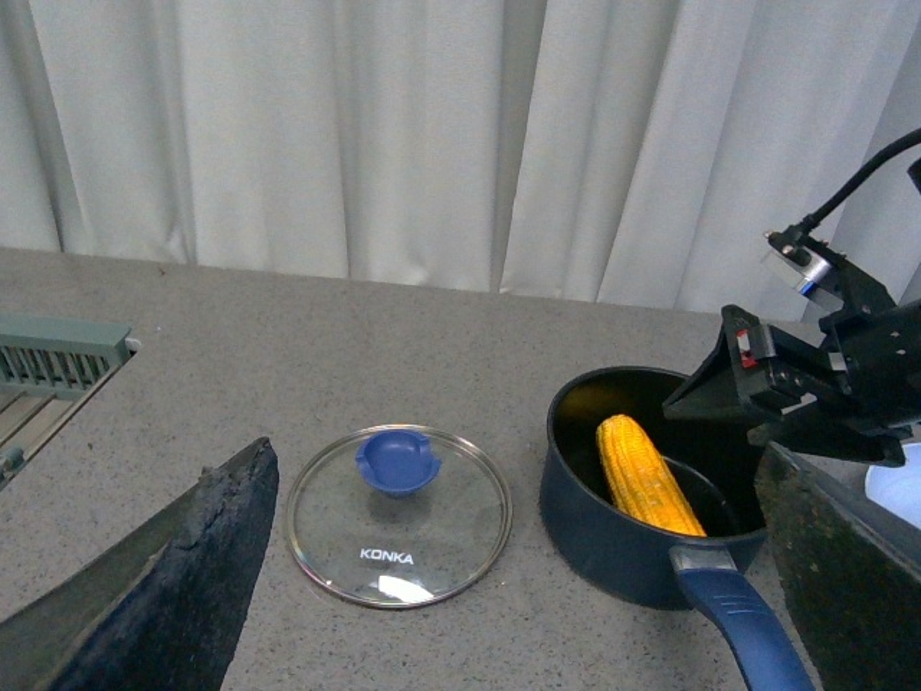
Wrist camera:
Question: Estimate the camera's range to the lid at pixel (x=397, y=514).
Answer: About 17.0 inches.

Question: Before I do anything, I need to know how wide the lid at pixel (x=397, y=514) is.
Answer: About 6.6 inches.

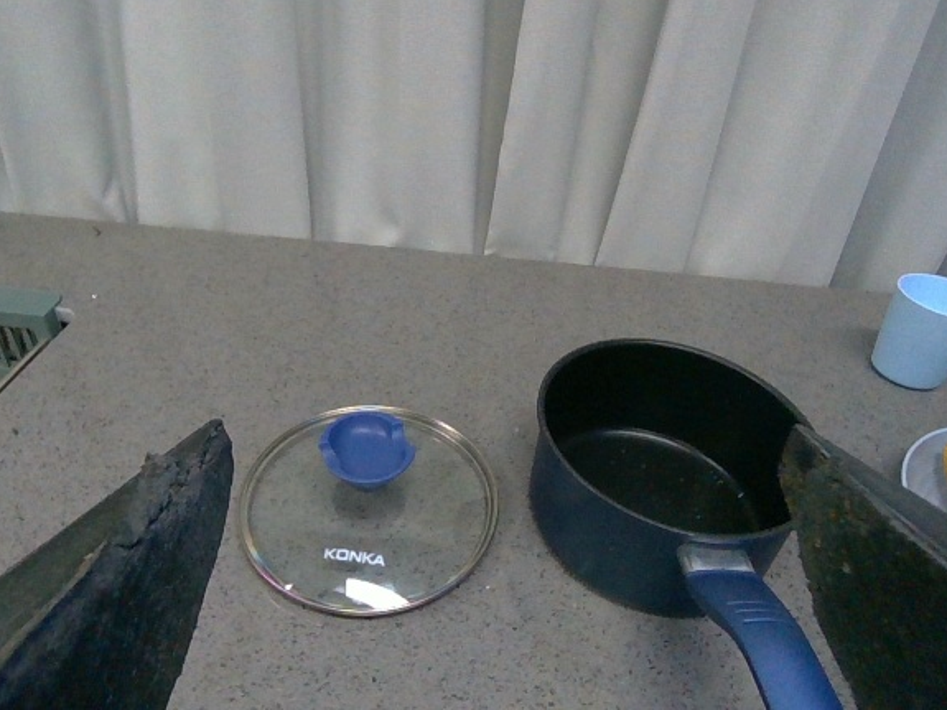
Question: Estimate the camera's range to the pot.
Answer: About 17.6 inches.

